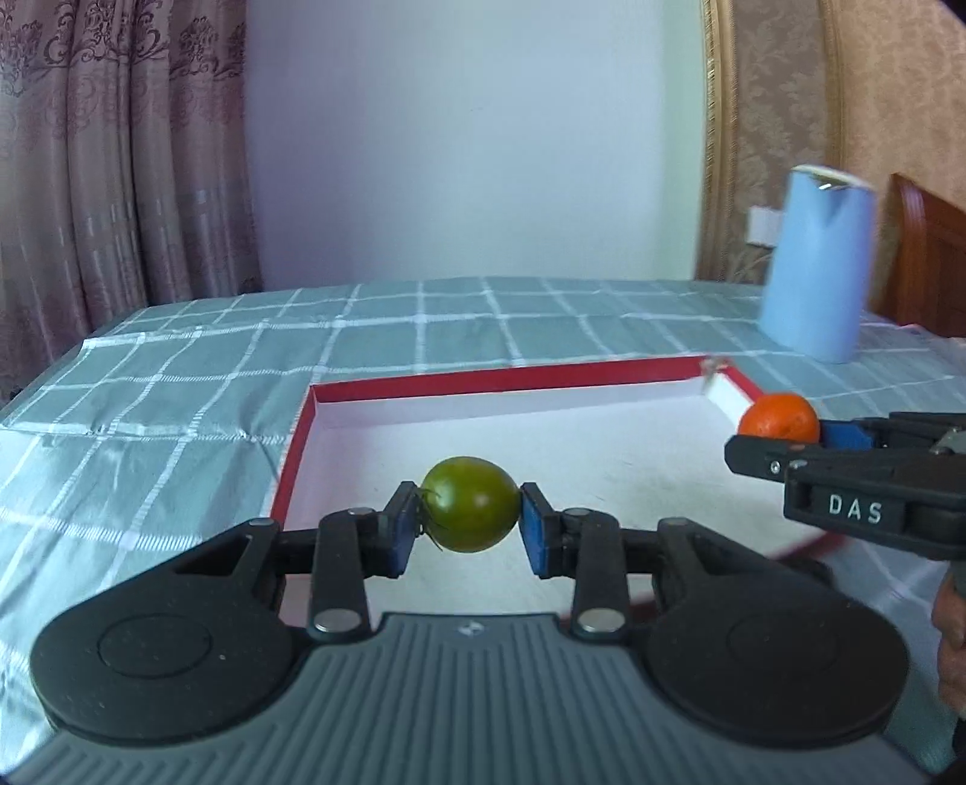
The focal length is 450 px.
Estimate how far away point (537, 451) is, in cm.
28.6
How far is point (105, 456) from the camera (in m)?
0.262
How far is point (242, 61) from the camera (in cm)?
92.4
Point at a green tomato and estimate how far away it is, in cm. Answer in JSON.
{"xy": [470, 504], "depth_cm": 13.1}
